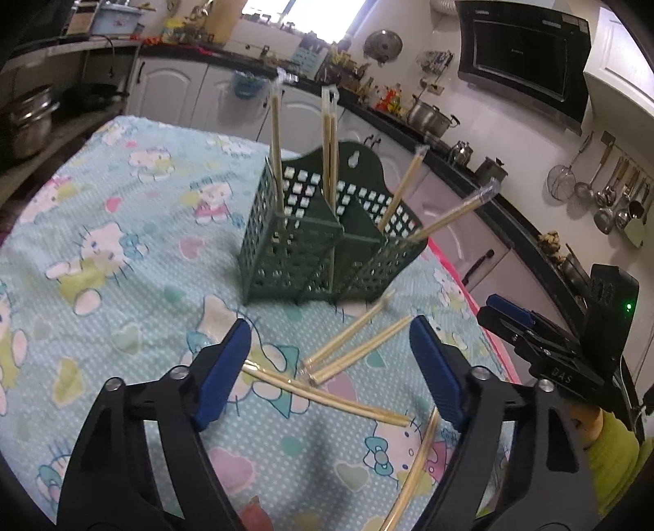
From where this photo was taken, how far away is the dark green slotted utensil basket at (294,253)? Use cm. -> ~21cm.
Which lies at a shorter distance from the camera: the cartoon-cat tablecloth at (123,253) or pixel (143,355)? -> Pixel (143,355).
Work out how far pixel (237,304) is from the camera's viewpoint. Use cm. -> ~23cm.
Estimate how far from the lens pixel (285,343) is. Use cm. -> ~22cm.
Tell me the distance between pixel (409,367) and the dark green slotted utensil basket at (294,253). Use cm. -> ~19cm.
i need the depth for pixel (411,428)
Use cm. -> ~20cm.
